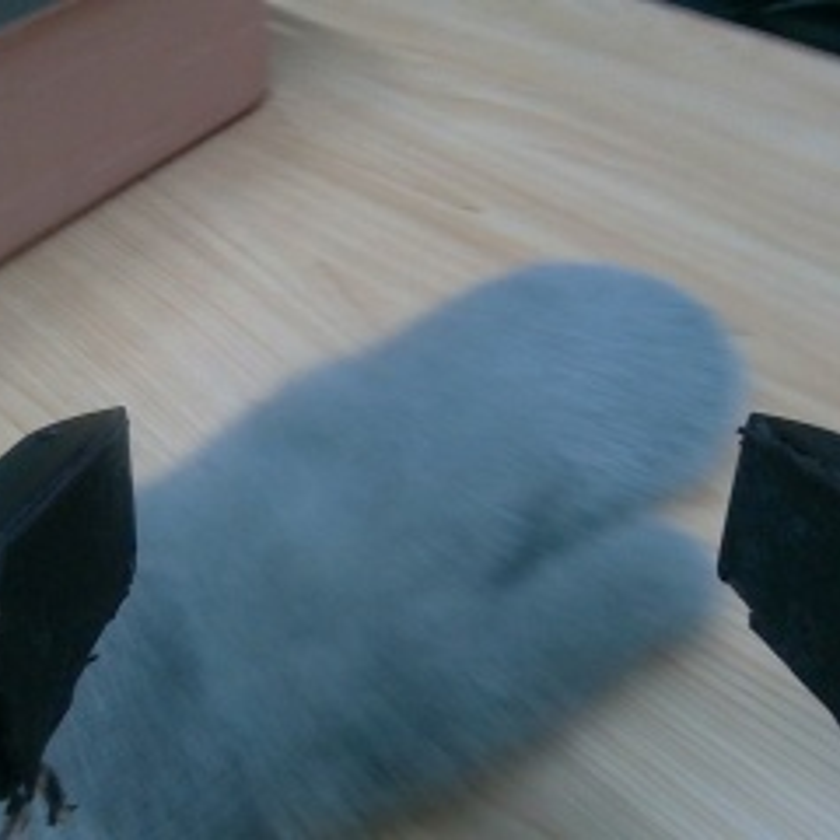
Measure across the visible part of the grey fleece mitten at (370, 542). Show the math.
True size ≈ 9.4 cm
Opposite edges: (291, 387), (483, 764)
Size in pixels = √((483 - 291)² + (764 - 387)²) = 423 px
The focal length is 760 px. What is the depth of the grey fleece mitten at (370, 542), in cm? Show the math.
Depth = focal length · true size / size in pixels = 760 · 9.4 / 423 = 16.9 cm
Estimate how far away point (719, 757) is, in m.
0.16
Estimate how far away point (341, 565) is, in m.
0.16
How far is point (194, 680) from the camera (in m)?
0.14
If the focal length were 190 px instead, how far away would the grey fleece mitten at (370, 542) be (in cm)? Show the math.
Depth = focal length · true size / size in pixels = 190 · 9.4 / 423 = 4.2 cm
